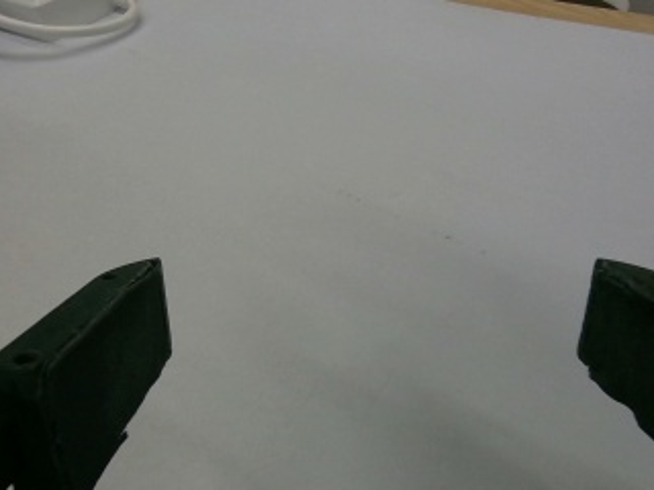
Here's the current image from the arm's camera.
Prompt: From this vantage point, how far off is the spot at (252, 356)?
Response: 14.8 centimeters

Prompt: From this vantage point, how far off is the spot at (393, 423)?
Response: 13.1 centimeters

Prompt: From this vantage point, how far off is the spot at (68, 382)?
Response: 6.2 centimeters

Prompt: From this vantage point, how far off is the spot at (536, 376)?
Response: 13.8 centimeters

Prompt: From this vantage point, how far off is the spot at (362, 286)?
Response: 16.4 centimeters

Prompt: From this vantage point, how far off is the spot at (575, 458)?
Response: 12.2 centimeters

